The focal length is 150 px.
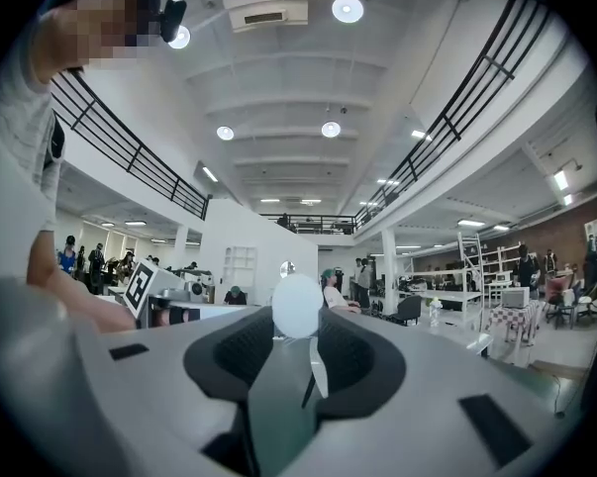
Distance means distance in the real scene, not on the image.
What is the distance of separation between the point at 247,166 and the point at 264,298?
6283 millimetres

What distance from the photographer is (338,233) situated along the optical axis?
6813 mm

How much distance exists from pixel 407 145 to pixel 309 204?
6.543 metres

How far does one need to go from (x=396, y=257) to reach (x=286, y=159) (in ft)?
19.919

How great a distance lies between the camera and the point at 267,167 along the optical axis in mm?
7085

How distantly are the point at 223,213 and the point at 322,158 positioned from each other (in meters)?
4.990

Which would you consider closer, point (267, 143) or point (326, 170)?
point (267, 143)

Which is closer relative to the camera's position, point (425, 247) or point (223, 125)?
point (223, 125)

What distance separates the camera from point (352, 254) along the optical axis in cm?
722.8

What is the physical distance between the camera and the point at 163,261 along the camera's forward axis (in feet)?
22.274

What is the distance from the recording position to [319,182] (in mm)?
8172

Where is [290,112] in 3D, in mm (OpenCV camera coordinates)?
(-279, -4464, 4315)

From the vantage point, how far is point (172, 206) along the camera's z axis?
11.432 ft

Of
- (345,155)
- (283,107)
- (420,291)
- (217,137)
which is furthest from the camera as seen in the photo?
(345,155)

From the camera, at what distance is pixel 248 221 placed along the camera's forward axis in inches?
193.48

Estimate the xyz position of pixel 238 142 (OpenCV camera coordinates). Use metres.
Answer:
(-2.603, -4.152, 5.482)

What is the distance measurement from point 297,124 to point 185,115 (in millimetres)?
3996

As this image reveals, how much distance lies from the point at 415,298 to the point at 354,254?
5.305 metres

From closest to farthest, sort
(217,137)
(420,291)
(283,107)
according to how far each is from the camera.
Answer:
(420,291), (283,107), (217,137)

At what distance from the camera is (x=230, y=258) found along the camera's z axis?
452.6 centimetres

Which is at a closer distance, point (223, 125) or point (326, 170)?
point (223, 125)

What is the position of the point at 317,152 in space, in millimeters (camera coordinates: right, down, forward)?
(853, -3877, 6156)

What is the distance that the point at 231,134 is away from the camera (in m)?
3.770
